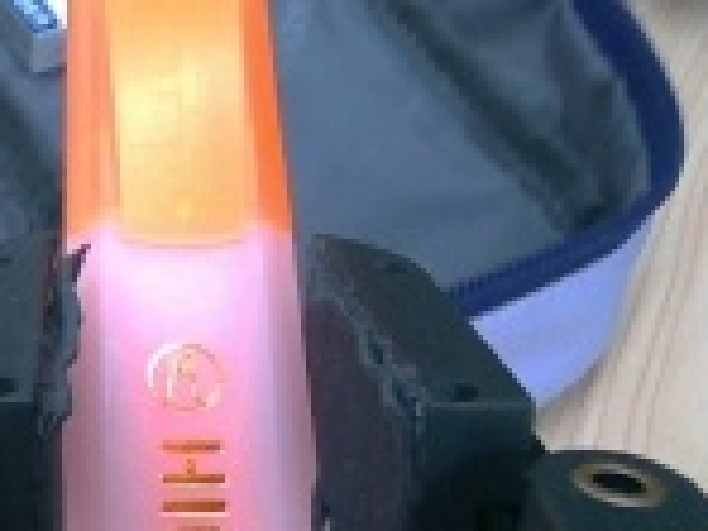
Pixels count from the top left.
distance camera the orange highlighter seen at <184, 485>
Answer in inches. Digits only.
3.6
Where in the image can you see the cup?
No cup visible.
